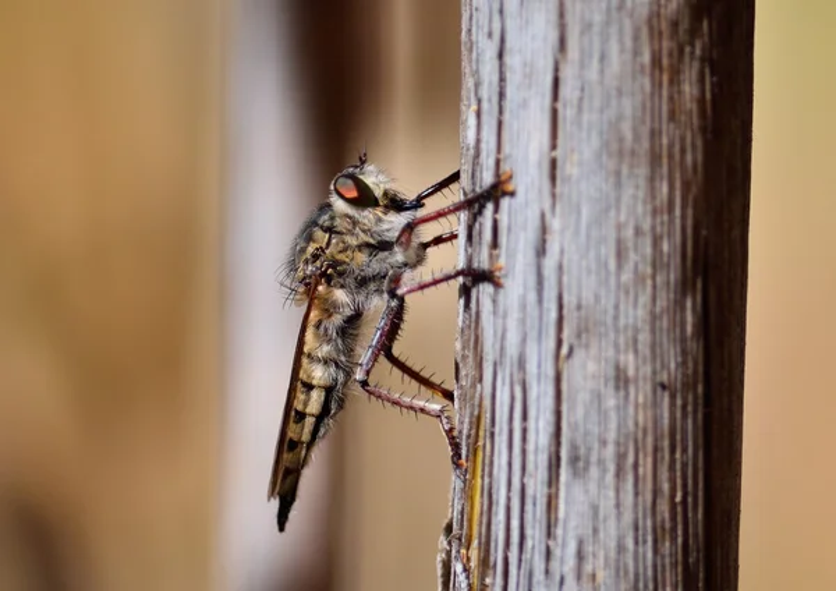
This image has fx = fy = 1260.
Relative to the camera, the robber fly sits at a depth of 10 centimeters.
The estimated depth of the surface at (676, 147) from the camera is 6 centimeters.
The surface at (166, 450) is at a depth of 13 centimeters.
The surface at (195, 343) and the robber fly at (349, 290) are 4 centimeters apart.
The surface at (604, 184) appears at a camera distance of 6 centimeters.
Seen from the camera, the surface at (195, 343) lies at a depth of 13 centimeters.
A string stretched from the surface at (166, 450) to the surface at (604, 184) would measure 8 centimeters.
